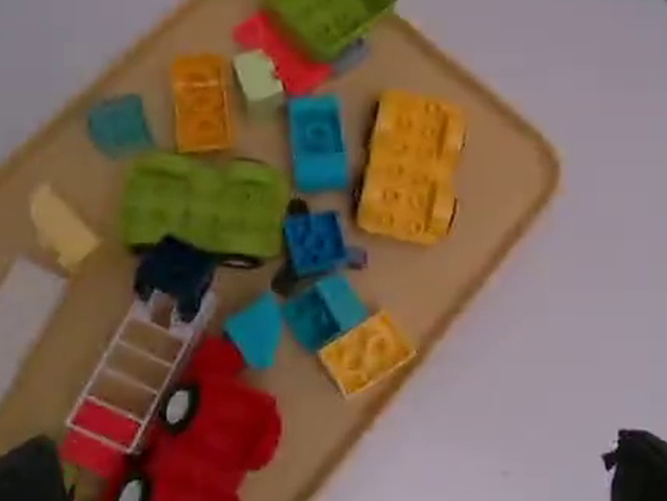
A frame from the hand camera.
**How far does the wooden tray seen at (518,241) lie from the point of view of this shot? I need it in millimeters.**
395 mm or so.

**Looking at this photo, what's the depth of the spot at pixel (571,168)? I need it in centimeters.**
I'd say 41.3 cm.

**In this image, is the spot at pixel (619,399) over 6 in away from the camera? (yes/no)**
yes

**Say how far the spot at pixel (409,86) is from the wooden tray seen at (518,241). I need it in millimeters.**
About 127 mm, straight-line.

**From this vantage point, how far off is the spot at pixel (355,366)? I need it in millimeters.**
344 mm.

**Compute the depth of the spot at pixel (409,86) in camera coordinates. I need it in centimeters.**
It's about 41.0 cm away.

